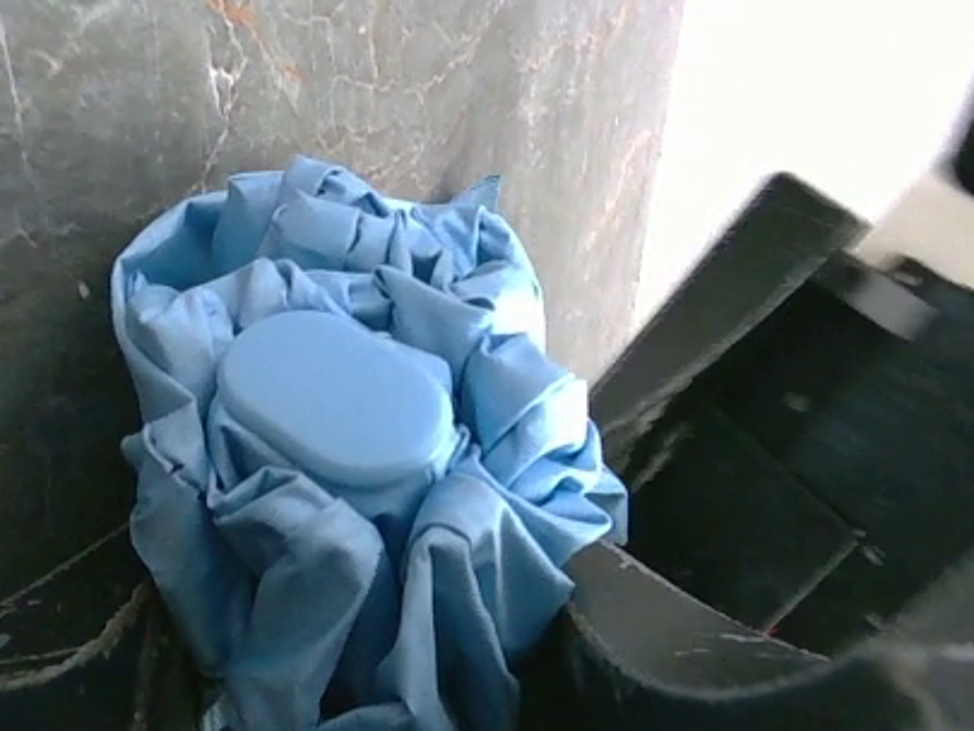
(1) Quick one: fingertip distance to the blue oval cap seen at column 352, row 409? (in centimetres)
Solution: 7.1cm
